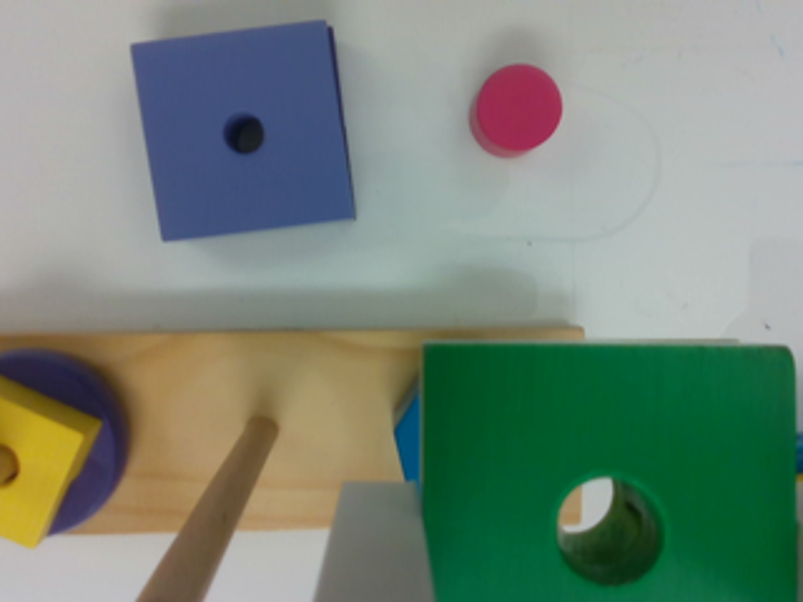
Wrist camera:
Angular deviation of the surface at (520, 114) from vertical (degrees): 85
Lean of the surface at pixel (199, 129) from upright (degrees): 89
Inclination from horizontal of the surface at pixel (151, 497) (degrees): 1
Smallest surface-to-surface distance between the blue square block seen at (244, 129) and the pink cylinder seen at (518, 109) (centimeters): 5
